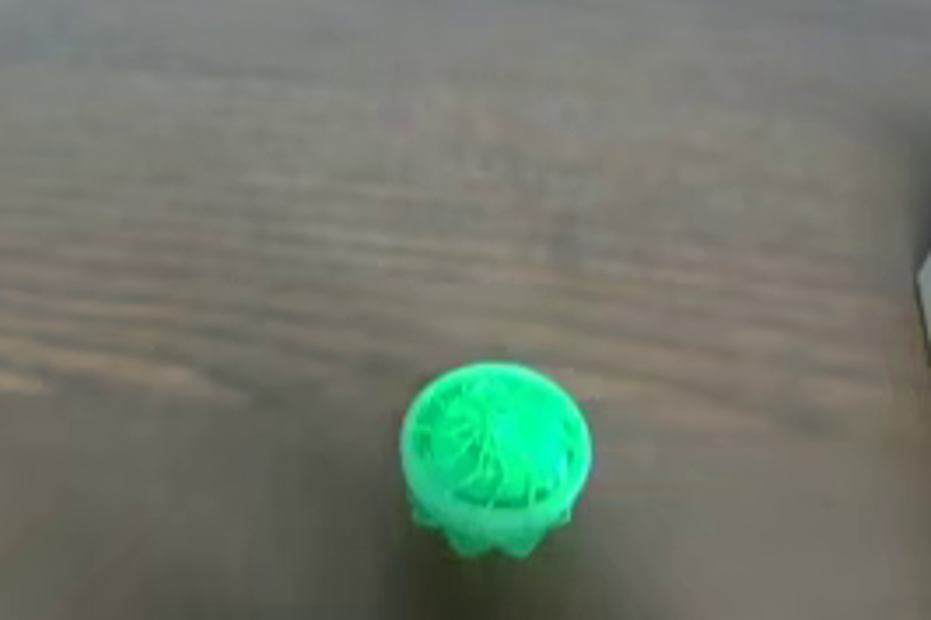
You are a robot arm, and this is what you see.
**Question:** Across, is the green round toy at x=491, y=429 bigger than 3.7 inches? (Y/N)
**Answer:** N.

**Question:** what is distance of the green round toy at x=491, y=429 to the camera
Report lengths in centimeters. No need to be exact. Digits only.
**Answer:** 31

